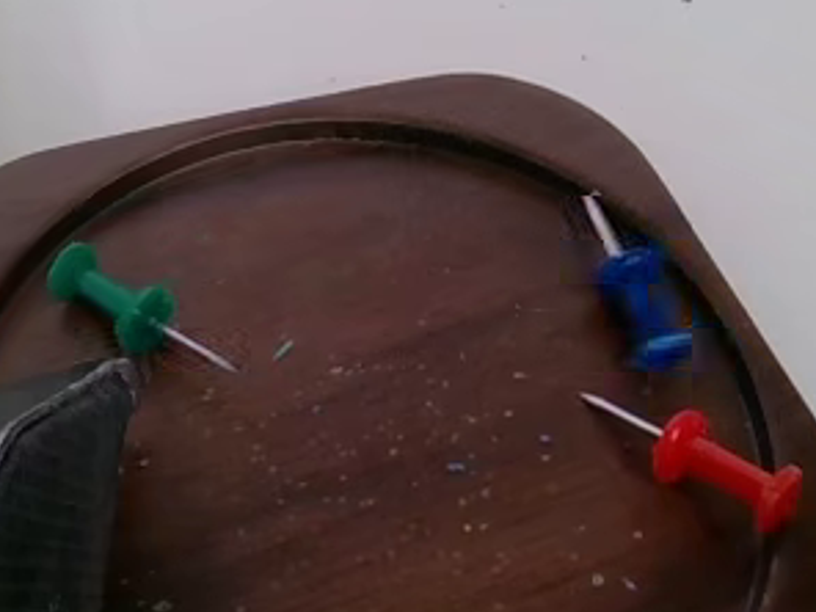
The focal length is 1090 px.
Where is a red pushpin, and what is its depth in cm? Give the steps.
Position in the image: (685, 450)
Opposite edges: (579, 396), (794, 503)
Span in the image = √((794 − 579)² + (503 − 396)²) = 240 px
Physical span ≈ 2.5 cm
Distance = focal length × physical span ÷ span in the image = 1090 × 2.5 ÷ 240 = 11.4 cm
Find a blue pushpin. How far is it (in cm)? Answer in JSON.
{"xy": [629, 274], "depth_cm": 12.8}
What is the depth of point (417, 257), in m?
0.135
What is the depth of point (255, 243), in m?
0.134
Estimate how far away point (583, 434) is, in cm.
12.0
